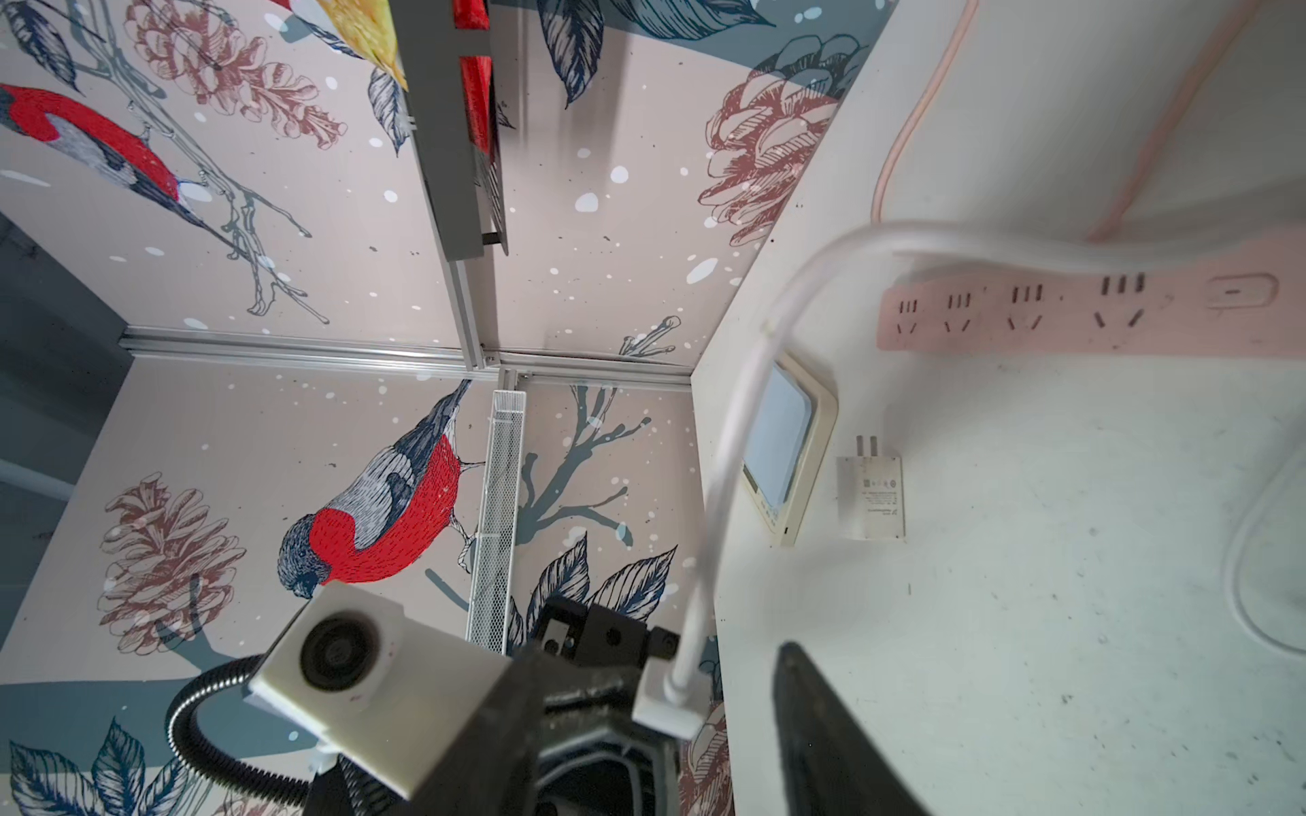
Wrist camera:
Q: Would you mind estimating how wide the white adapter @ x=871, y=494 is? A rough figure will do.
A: 5 centimeters
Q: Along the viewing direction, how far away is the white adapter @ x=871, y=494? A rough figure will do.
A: 35 centimeters
